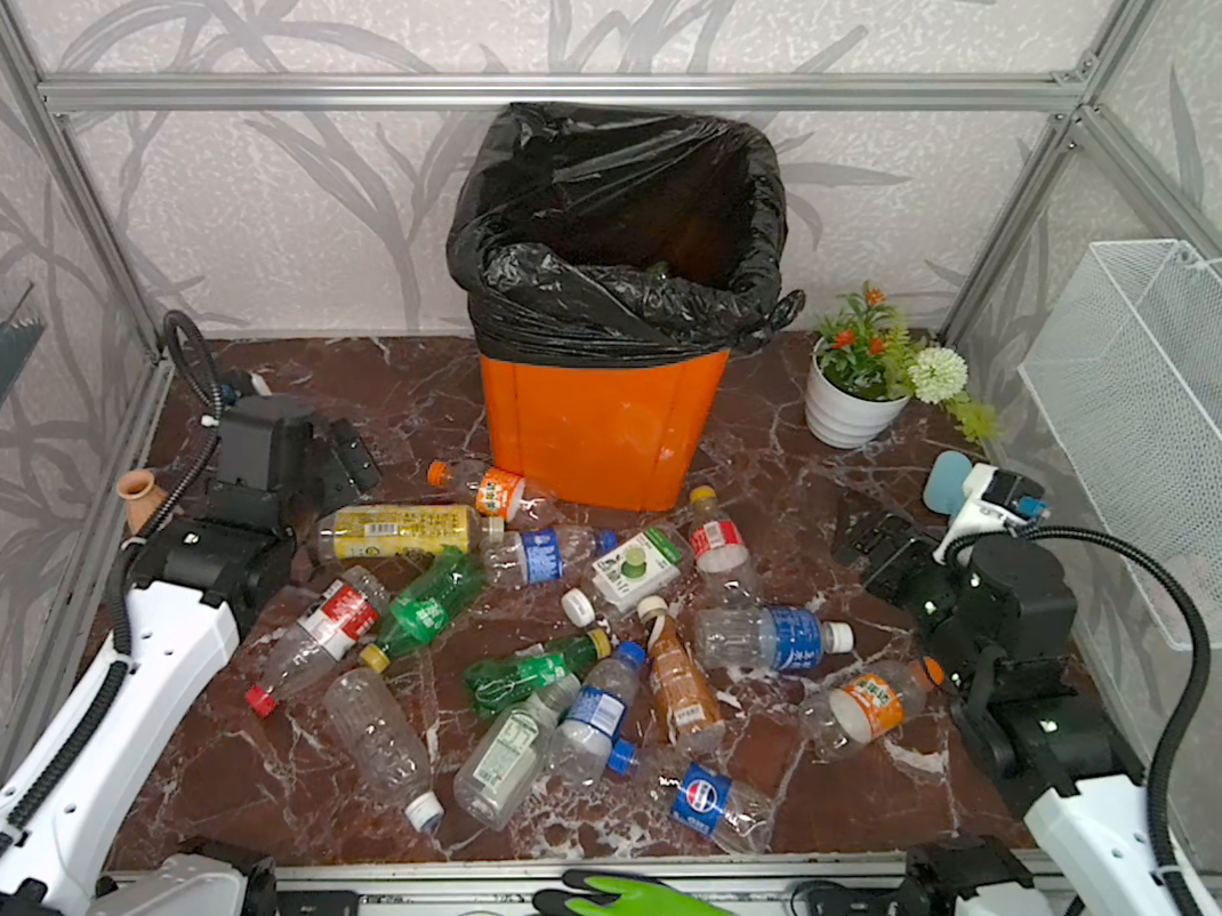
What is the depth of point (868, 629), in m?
0.938
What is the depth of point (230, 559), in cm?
54.2
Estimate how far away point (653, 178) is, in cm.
94.6
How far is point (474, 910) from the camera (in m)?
0.770
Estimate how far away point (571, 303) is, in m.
0.748
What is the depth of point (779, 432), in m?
1.127
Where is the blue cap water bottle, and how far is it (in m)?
(581, 742), 0.818 m
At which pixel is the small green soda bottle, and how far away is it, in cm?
(487, 687), 83.7 cm
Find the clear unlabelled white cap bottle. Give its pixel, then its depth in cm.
(377, 732), 81.6 cm
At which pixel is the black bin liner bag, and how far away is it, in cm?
(578, 235), 102.7 cm
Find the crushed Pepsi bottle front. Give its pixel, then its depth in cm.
(717, 806), 77.3 cm
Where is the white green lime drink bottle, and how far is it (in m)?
(648, 560), 0.956 m
